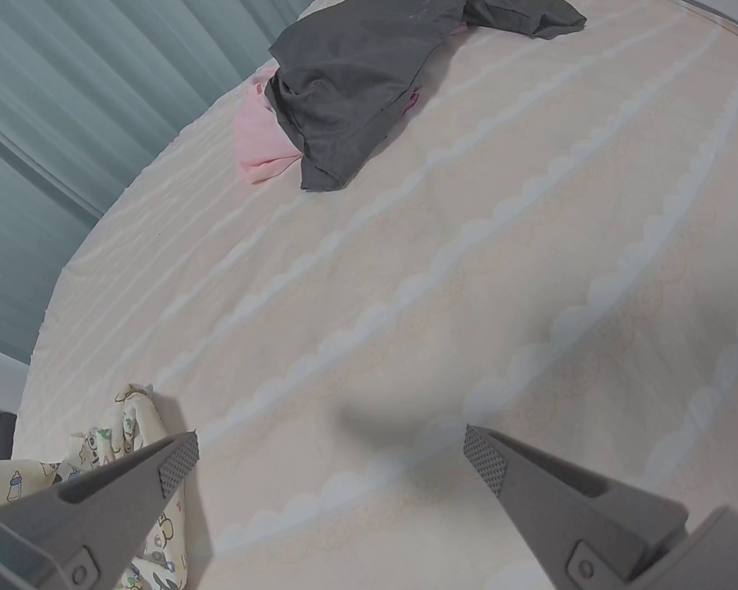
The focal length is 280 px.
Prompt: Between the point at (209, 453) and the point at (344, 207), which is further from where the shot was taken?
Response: point at (344, 207)

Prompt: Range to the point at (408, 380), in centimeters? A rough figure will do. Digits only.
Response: 15

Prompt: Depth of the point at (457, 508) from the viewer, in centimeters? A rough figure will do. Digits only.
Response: 11

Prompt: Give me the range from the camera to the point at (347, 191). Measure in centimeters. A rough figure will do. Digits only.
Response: 24

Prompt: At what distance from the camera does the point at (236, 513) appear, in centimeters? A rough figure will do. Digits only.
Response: 14

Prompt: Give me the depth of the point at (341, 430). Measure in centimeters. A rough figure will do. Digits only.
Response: 15

